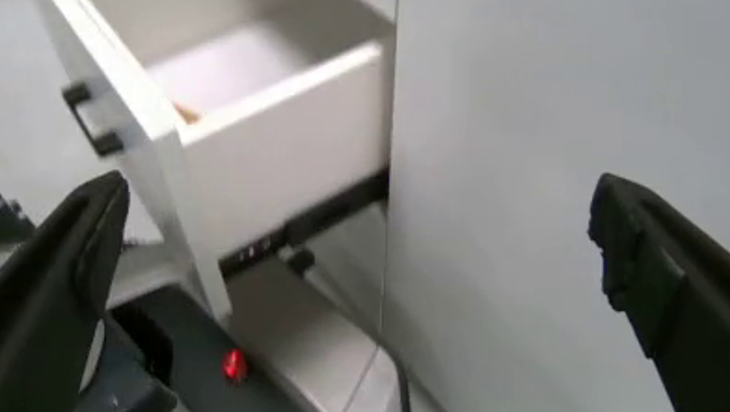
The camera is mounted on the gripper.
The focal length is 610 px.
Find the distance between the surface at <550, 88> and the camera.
11.9 inches

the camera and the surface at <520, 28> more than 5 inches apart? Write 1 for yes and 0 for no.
1

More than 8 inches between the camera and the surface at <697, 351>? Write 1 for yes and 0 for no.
0

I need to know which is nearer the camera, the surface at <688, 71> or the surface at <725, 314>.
The surface at <725, 314>

